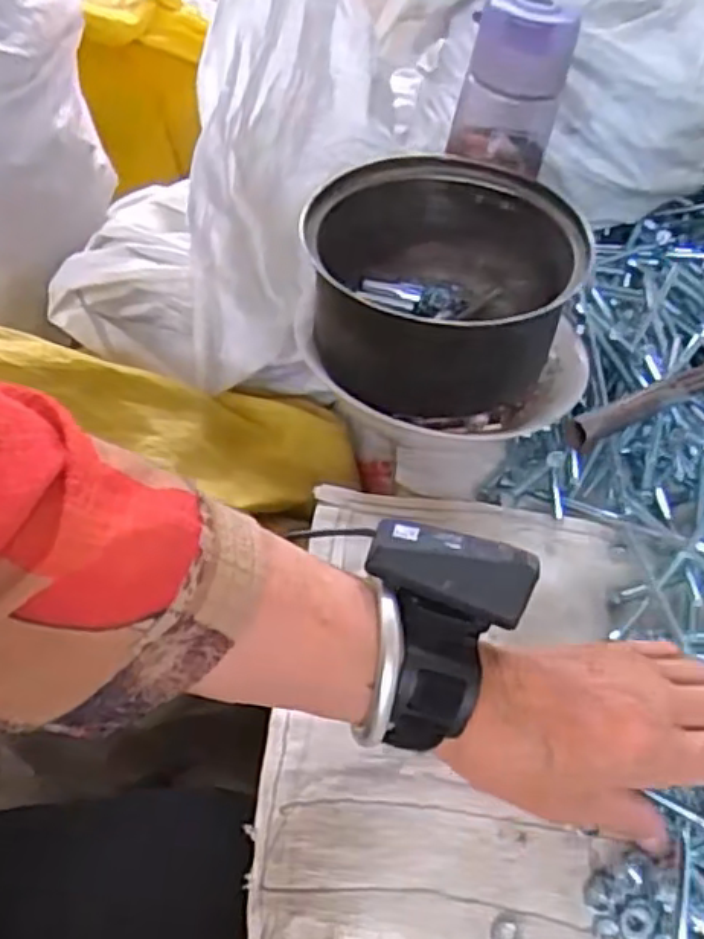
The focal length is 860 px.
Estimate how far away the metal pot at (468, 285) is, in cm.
55.6
